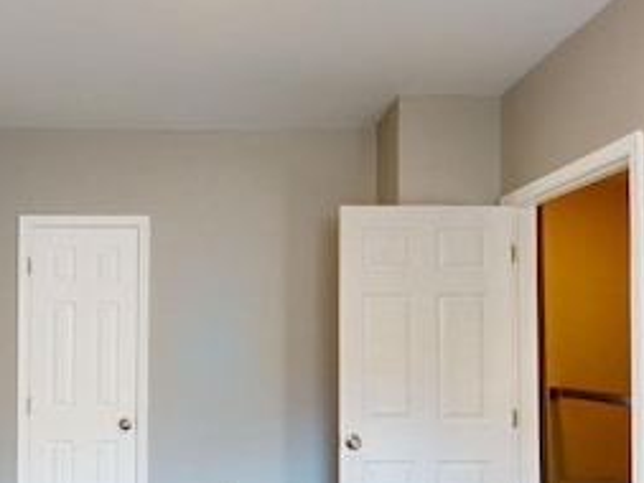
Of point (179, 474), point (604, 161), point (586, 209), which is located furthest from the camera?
point (586, 209)

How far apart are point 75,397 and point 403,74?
2284 millimetres

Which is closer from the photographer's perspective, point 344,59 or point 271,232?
point 344,59

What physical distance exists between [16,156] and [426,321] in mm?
2315

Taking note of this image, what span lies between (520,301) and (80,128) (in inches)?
94.1

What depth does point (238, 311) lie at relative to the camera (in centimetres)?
361

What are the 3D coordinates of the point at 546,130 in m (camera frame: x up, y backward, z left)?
(0.43, -3.00, -0.88)

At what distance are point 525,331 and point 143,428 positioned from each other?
6.39 ft

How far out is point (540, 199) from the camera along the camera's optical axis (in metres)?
3.10

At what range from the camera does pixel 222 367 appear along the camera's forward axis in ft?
11.7

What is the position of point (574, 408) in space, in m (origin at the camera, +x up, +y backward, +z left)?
(-1.32, -5.48, -1.91)

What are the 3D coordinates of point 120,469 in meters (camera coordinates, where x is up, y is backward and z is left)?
(-1.23, -3.39, 1.09)

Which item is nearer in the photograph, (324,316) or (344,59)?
(344,59)

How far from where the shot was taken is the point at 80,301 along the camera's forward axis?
3484 millimetres

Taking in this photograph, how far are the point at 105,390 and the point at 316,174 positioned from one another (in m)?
1.65

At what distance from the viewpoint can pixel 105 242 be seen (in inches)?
140

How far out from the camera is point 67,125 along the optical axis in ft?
11.6

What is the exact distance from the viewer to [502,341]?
3.14 metres

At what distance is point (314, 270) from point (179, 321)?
0.78m

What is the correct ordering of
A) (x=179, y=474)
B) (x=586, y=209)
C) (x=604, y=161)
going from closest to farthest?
(x=604, y=161)
(x=179, y=474)
(x=586, y=209)

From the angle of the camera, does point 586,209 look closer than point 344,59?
No

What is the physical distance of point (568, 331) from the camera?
5543 millimetres

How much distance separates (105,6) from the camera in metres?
2.38
